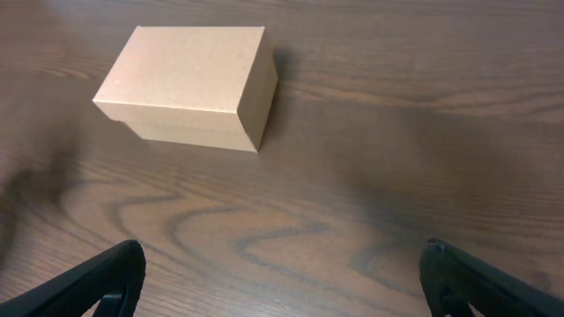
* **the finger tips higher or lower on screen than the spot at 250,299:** Higher.
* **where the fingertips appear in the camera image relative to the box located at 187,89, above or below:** Below.
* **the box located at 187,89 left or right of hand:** Left.
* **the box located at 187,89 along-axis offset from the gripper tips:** 26.0 centimeters.
